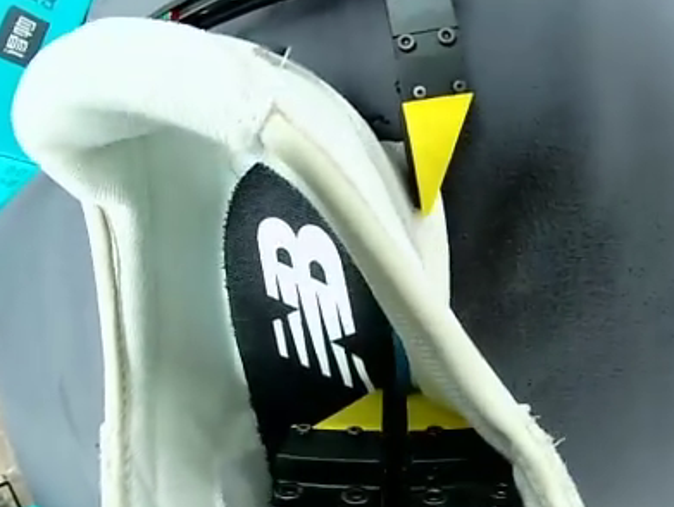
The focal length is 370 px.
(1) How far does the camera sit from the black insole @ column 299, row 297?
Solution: Somewhere near 113 millimetres.
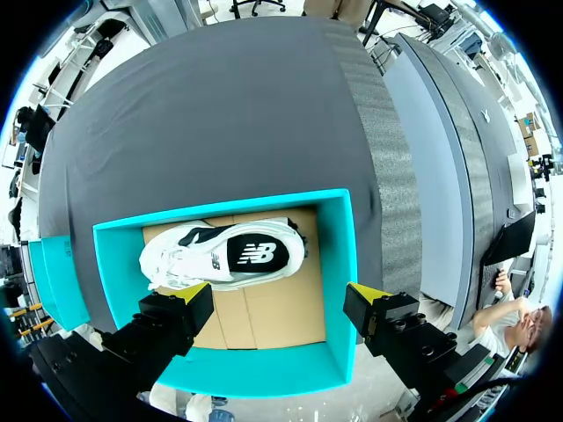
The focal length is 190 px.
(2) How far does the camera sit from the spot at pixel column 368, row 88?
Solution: Somewhere near 343 millimetres.
